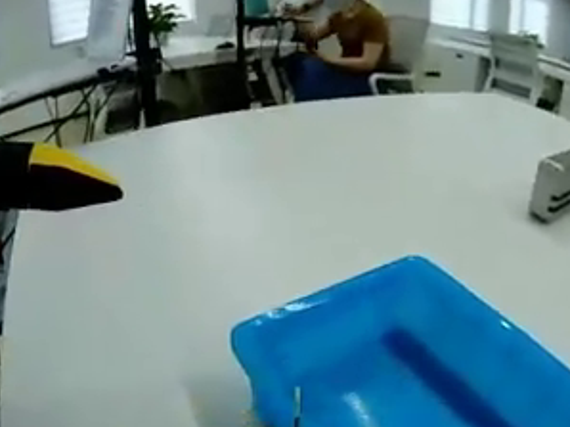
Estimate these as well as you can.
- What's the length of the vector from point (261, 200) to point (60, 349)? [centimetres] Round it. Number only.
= 24
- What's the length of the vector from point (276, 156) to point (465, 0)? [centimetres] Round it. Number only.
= 571
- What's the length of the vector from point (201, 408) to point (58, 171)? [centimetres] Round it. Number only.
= 14
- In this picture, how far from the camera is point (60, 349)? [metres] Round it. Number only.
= 0.23
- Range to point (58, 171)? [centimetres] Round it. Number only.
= 15
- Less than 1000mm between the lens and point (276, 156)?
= yes
